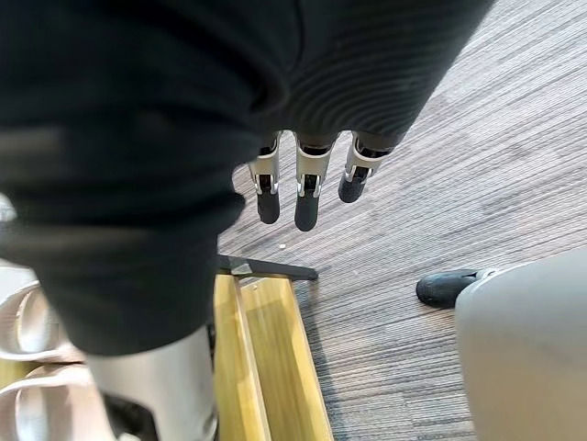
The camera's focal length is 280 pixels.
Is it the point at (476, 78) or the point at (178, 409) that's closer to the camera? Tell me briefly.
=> The point at (178, 409) is closer.
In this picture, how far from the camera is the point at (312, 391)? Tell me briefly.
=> 527mm from the camera.
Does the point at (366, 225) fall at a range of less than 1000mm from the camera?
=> yes
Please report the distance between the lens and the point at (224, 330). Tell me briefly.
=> 420mm, roughly.
